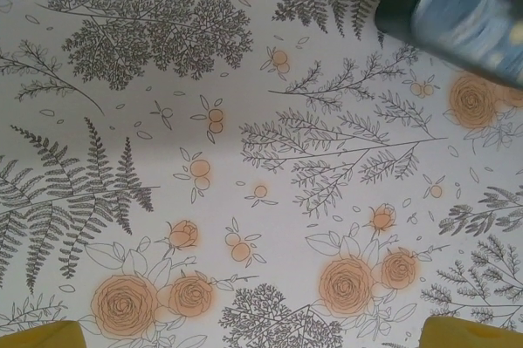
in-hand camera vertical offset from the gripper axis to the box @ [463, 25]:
8.2 centimeters up
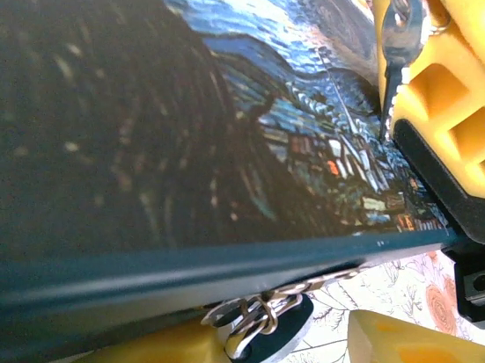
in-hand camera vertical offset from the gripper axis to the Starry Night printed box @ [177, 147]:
6.1 centimeters up
